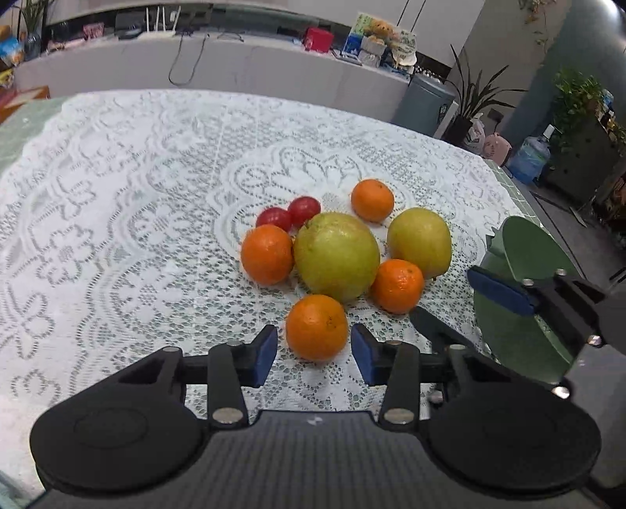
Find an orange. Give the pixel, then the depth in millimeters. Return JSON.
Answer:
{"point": [316, 328], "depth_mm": 180}
